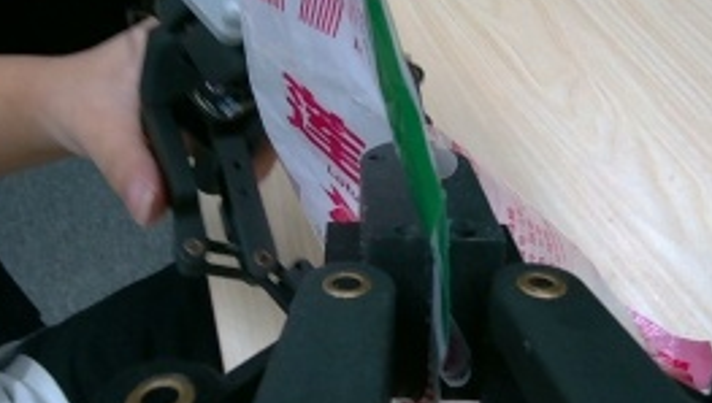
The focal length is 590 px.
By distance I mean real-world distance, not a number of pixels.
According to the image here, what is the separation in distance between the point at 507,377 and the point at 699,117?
1.040ft

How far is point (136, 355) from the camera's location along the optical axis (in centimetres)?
40.5

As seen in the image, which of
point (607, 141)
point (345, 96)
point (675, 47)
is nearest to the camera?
point (345, 96)

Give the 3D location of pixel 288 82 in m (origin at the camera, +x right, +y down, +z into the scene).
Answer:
(-0.014, -0.025, 0.123)

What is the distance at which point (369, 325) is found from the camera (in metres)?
0.065

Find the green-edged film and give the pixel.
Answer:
(315,33)

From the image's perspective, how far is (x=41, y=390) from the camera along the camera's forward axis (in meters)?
0.376

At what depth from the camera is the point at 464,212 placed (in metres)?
0.087

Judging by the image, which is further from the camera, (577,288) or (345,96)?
(345,96)

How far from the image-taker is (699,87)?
0.341 meters

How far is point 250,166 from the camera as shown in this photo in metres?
0.203

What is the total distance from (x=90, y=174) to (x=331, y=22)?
131.1 centimetres

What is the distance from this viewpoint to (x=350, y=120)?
11.6 cm

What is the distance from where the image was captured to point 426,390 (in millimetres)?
84

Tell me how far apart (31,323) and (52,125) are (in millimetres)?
331

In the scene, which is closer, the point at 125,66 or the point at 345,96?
the point at 345,96

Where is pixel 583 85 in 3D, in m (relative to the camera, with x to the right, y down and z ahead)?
(0.141, -0.072, 0.359)

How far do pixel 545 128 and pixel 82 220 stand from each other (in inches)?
43.07
